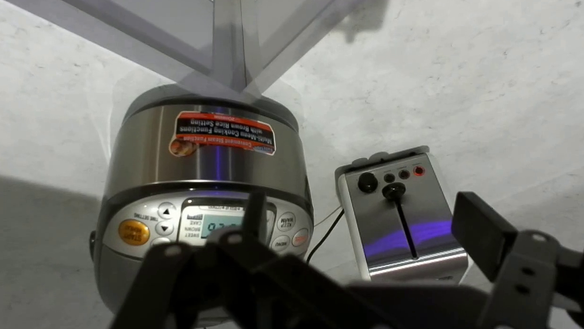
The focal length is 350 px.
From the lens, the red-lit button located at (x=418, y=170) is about 522 mm away.
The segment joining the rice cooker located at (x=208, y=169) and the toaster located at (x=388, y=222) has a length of 281 mm.
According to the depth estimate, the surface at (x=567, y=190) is 743 mm from the camera.
